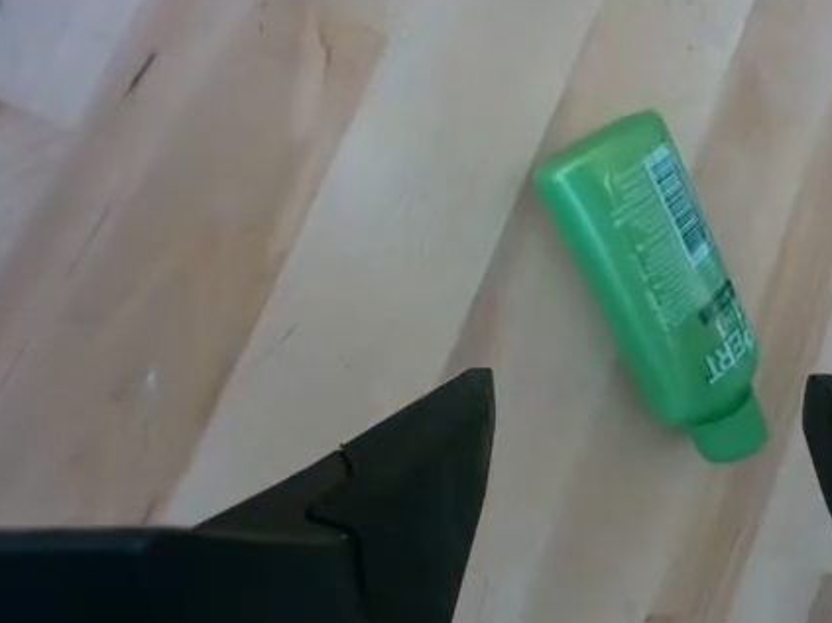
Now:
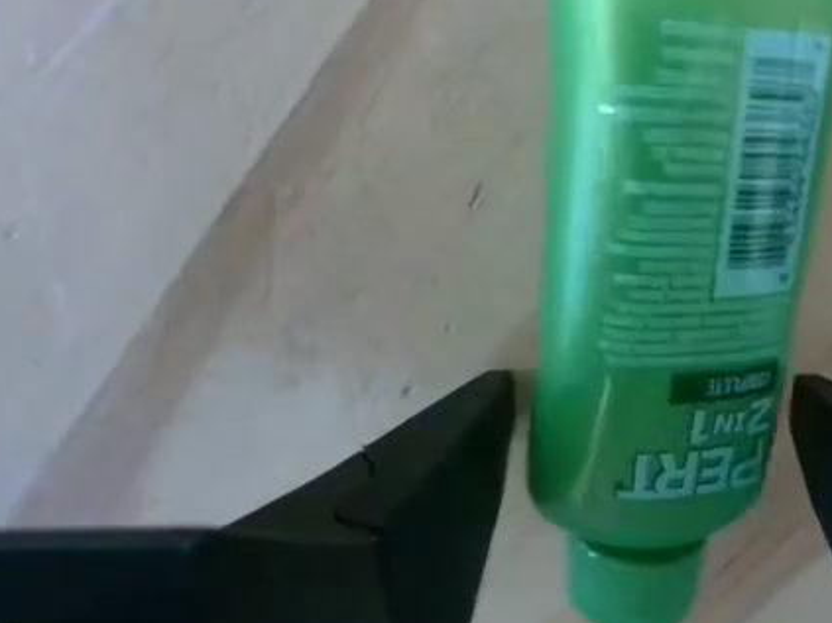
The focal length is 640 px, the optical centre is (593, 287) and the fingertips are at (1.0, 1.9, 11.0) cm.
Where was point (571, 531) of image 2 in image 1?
[689, 424]
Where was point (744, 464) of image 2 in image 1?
[746, 333]
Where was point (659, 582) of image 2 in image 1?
[744, 420]
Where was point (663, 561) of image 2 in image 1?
[739, 407]
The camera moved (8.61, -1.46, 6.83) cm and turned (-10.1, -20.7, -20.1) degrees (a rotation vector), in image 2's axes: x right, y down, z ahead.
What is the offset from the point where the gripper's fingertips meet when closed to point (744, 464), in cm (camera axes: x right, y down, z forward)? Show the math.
In image 1: (746, 333)
Lens distortion: small
With the camera's turn undone = (746, 333) rotated by (10.1, 20.7, 20.1) degrees = (1010, 322)
Shift in x = 1010 - 744 = 266 px
Pixels from centre = 1010 - 593 = 417 px
Depth = (focal length · move right - pixels from centre · move ahead) / shift = (640 · 8.61 - 417 · 6.83) / 266 = (5510.4 - 2848.11) / 266 = 2662.29 / 266 = 10.0 cm
Right of the camera = (x - centre x) · depth / focal length = (744 - 593) · 10.0 / 640 = 2.4 cm
Down from the camera = (y - centre y) · depth / focal length = (464 - 287) · 10.0 / 640 = 2.8 cm
From the fingertips = (right, down, depth) - fingertips = (2.4, 2.8, 10.0) - (1.0, 1.9, 11.0) = (1.4, 0.9, -1.0) cm
Between the fingers? yes
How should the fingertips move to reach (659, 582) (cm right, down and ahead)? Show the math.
In image 1: (744, 420)
Lens distortion: small
With the camera's turn undone = (744, 420) rotated by (10.1, 20.7, 20.1) degrees = (964, 410)
Shift in x = 964 - 659 = 305 px
Pixels from centre = 964 - 593 = 371 px
Depth = (focal length · move right - pixels from centre · move ahead) / shift = (640 · 8.61 - 371 · 6.83) / 305 = (5510.4 - 2533.93) / 305 = 2976.47 / 305 = 9.8 cm
Right of the camera = (x - centre x) · depth / focal length = (659 - 593) · 9.8 / 640 = 1.0 cm
Down from the camera = (y - centre y) · depth / focal length = (582 - 287) · 9.8 / 640 = 4.5 cm
From the fingertips = (right, down, depth) - fingertips = (1.0, 4.5, 9.8) - (1.0, 1.9, 11.0) = (0.0, 2.6, -1.2) cm
Between the fingers? no
